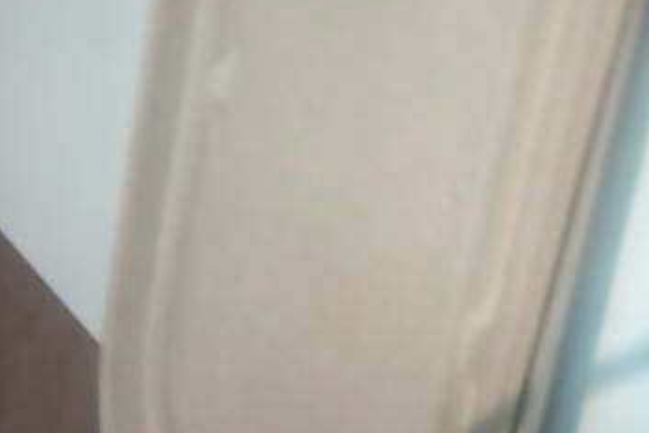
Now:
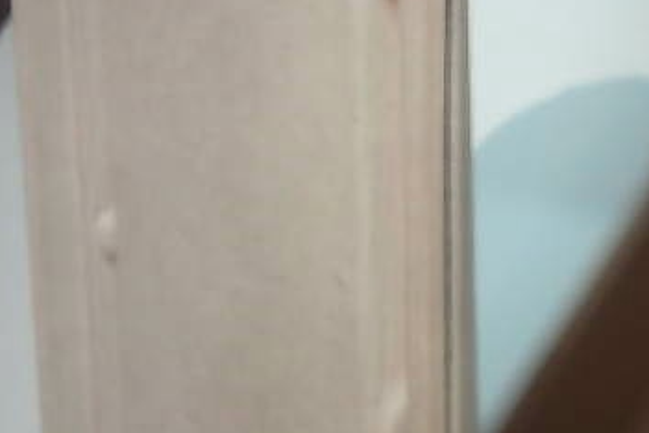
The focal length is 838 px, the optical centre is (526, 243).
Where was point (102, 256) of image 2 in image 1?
moved
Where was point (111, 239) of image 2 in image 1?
moved
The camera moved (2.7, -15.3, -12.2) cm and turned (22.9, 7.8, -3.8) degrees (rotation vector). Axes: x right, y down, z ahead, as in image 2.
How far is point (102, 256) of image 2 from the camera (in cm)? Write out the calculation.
Same point in image 1: it moved, so can't triangulate
Estimated depth ≈ 17.3 cm
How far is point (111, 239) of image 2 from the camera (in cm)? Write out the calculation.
Same point in image 1: it moved, so can't triangulate
Estimated depth ≈ 17.2 cm
